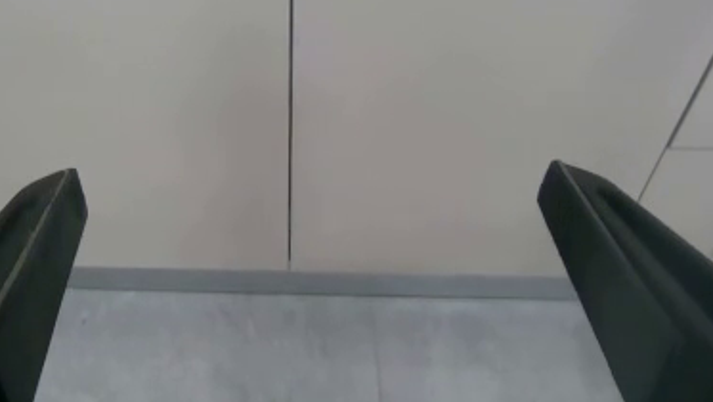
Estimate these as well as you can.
[request] In this picture, how far from the camera is the point at (142, 85) in cm? A rough figure will do. Say it as you would aloud.
[reply] Sixty-one centimetres
[request] In this picture, how far from the camera is the point at (457, 397) in cm? A rough figure will do. Say it as you would aloud.
[reply] Eighty-six centimetres
[request] In this picture, how far from the camera is the point at (228, 169) in cm? A rough figure will do. Say it as you would aloud.
[reply] Seventy centimetres
[request] In this picture, how far from the camera is the point at (280, 10) in cm? A rough figure will do. Say it as you would aloud.
[reply] Fifty-seven centimetres
[request] In this picture, how far from the camera is the point at (490, 397) in cm? A rough figure will do. Say it as you would aloud.
[reply] Eighty-six centimetres
[request] In this picture, how far from the camera is the point at (534, 35) in cm? A rough figure will do. Say it as you would aloud.
[reply] Sixty-two centimetres
[request] Quick check: how far is the point at (647, 125) from the point at (280, 10) in cm? A rough figure will do. Say it as you would aloud.
[reply] Forty-one centimetres
[request] Give me the range from the camera to the point at (647, 125). Use cm. A rough figure will do. Say it as you would aloud.
[reply] Seventy-one centimetres
